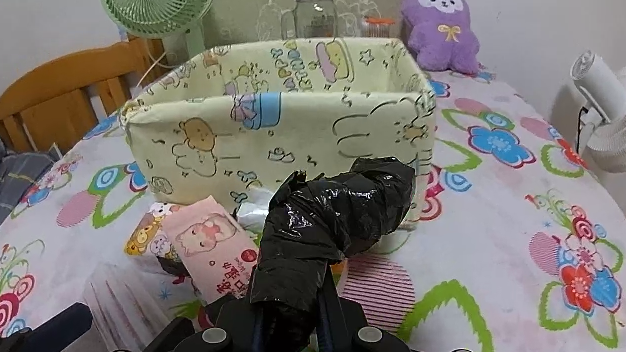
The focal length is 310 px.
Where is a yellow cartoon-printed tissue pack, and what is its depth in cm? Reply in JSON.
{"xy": [147, 234], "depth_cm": 18.9}
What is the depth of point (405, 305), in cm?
15.7
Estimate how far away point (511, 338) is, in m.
0.125
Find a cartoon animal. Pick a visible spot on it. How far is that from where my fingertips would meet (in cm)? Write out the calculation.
Where the fingertips would meet: at (292, 282), depth ≈ 12.9 cm
Cartoon animal: at (211, 245), depth ≈ 16.3 cm
Ahead = object depth - fingertip depth = 16.3 - 12.9 = 3.4 cm
Right of the fingertips ≈ -4.3 cm
Down from the fingertips ≈ -1.0 cm
Distance = √(ahead² + right² + down²) = √(3.4² + (-4.3)² + (-1.0)²) = 5.6 cm
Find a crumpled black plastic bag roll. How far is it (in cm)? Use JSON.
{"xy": [331, 215], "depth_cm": 11.3}
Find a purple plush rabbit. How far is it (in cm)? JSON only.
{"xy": [440, 19], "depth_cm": 41.9}
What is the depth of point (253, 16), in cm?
57.6
